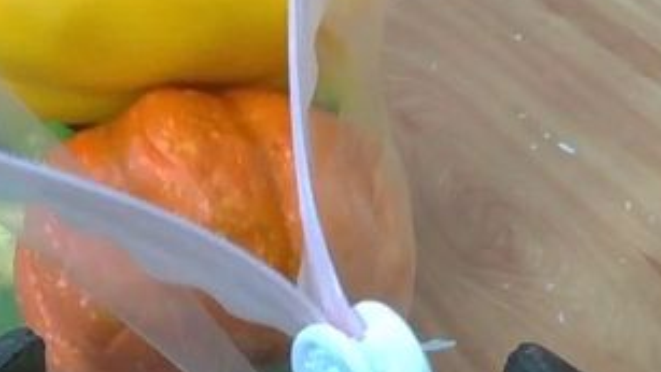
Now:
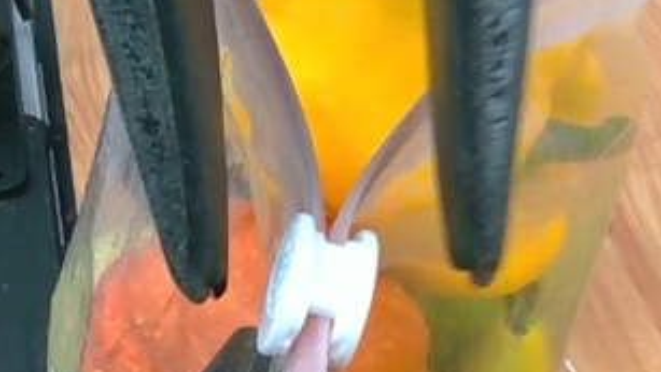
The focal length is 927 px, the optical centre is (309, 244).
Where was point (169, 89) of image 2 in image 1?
moved
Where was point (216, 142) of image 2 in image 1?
moved
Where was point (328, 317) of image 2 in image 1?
moved
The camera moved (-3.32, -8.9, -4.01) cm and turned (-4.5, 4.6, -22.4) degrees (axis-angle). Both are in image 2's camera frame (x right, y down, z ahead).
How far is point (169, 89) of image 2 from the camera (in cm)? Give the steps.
Same point in image 1: it moved, so can't triangulate
Estimated depth ≈ 9.2 cm
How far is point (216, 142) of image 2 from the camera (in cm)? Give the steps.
Same point in image 1: it moved, so can't triangulate
Estimated depth ≈ 9.6 cm
